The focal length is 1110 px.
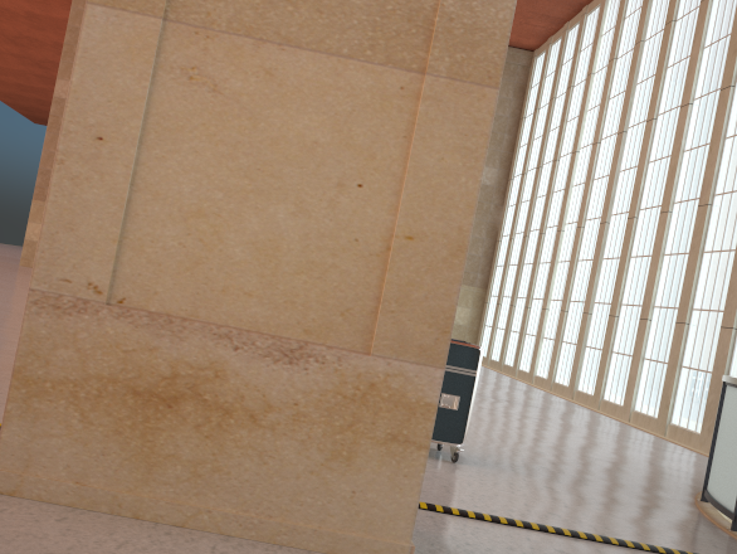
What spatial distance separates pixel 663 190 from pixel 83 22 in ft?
103

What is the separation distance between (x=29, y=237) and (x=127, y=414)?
55.4m

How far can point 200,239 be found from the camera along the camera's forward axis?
7.94 metres

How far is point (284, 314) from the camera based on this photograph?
26.2ft

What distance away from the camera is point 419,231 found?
8.05 m

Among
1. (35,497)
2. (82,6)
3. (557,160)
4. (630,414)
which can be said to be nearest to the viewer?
(35,497)

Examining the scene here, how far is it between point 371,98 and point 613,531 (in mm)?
5706

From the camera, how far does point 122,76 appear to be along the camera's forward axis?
25.8ft

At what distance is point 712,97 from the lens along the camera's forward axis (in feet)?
112

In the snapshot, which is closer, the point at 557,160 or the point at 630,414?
the point at 630,414

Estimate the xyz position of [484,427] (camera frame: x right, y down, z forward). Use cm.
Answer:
(208, 270, 2002)

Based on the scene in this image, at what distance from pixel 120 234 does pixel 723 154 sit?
1084 inches

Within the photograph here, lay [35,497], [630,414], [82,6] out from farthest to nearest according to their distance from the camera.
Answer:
[82,6] > [630,414] > [35,497]

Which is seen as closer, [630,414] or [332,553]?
[332,553]

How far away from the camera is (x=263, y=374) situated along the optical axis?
7.95 m

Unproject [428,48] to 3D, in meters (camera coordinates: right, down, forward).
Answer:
(0.43, -1.66, 8.09)

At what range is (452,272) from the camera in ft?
26.5

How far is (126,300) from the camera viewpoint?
7.90 m

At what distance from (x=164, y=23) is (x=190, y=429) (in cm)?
291

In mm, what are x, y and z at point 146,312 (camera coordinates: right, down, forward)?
(-1581, 255, 7878)

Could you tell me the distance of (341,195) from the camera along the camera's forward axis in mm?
8031

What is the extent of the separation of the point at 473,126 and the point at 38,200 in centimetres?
5591

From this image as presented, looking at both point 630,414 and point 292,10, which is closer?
point 292,10
